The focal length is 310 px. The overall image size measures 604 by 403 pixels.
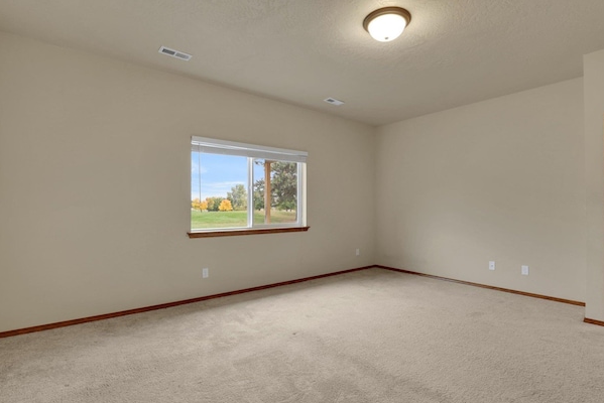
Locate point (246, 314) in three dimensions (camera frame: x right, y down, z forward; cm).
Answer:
(-57, 117, 318)

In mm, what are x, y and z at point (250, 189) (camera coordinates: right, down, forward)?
(-702, -158, 4228)

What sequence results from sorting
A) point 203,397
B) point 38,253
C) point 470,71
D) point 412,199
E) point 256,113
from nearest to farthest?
point 203,397 < point 38,253 < point 470,71 < point 256,113 < point 412,199

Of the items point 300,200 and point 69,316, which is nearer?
point 69,316

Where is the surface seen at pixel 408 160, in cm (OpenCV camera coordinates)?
(182, -69, 524)

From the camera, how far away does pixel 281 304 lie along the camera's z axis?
11.5ft

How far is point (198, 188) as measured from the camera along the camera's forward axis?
12.3 ft

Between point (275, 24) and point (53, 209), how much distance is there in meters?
2.58

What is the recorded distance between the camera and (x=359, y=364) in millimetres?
2178

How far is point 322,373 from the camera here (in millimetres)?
2062

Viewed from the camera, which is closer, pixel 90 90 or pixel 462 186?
pixel 90 90

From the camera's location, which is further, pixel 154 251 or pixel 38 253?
pixel 154 251

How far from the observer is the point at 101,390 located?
1.88 metres

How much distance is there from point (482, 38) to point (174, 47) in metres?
2.75

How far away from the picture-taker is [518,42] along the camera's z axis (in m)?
2.75

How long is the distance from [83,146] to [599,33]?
186 inches

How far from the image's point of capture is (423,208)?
502 centimetres

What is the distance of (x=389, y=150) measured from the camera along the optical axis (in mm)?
5550

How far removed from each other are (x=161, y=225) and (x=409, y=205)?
382 cm

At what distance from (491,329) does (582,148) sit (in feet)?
7.93

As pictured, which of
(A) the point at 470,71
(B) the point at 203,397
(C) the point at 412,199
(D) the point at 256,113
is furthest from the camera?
(C) the point at 412,199

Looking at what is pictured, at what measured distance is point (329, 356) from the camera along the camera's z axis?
230cm

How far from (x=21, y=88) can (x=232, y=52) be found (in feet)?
6.09
